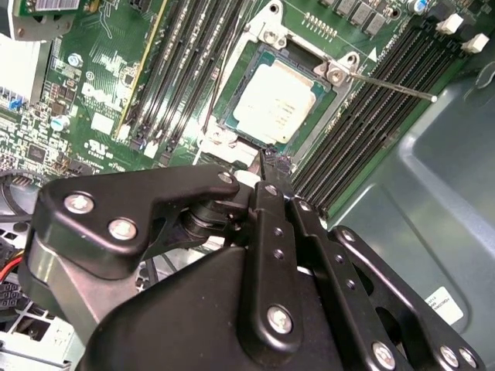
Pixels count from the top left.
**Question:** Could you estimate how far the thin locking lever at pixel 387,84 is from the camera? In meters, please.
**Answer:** Around 0.150 m

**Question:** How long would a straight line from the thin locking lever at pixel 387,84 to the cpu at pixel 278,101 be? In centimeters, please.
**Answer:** Around 6.5 cm

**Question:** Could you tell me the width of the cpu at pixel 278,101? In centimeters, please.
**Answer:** Around 4.2 cm

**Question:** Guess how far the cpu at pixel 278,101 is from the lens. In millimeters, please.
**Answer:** Around 192 mm

